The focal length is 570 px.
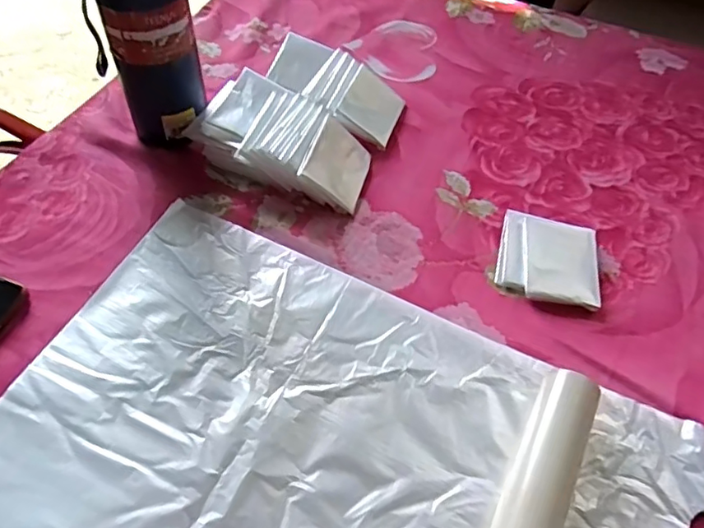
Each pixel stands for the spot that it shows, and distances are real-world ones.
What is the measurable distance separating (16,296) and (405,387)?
0.321m

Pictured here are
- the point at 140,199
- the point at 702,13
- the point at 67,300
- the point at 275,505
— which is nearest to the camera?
the point at 275,505

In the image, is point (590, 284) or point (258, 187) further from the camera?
point (258, 187)

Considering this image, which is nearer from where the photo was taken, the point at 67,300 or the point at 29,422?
the point at 29,422

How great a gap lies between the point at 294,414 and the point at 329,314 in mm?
88

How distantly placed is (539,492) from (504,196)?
0.943ft

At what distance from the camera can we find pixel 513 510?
1.174ft

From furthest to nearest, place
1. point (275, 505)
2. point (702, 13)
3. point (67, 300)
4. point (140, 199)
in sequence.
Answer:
point (702, 13)
point (140, 199)
point (67, 300)
point (275, 505)

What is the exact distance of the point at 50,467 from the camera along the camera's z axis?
0.377 metres

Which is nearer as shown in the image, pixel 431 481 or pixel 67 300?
pixel 431 481

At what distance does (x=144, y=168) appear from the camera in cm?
56.5

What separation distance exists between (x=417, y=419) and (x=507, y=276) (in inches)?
6.12

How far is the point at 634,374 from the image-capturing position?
453 mm

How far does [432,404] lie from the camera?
16.62 inches

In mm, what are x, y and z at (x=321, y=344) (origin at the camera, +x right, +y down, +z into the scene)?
(-24, 63, 447)

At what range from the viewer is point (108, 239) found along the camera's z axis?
1.658 ft

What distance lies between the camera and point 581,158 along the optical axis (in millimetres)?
599

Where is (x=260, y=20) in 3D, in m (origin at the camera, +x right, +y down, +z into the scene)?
(-0.114, -0.302, 0.710)

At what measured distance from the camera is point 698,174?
590 millimetres

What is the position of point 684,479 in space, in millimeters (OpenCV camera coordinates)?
(225, 146, 395)

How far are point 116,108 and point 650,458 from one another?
23.17 inches

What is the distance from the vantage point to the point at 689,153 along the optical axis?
610mm

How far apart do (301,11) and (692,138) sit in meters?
0.483
